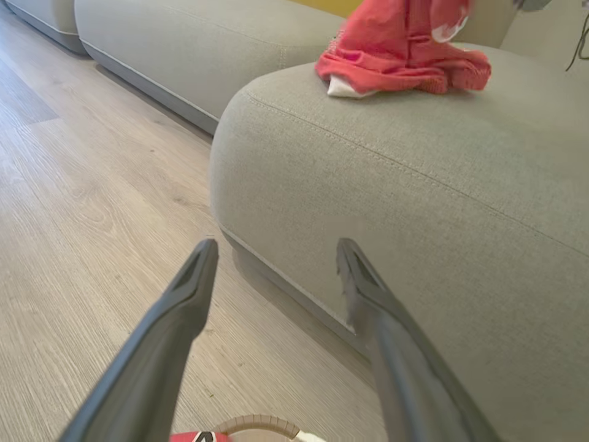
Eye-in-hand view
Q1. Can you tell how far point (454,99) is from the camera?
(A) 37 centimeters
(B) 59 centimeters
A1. A

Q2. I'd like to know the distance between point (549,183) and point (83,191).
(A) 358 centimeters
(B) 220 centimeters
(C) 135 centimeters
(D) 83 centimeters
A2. D

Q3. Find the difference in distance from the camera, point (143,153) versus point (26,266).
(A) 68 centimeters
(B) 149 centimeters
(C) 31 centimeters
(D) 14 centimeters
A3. C

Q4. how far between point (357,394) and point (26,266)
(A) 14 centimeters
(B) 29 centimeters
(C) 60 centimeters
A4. C

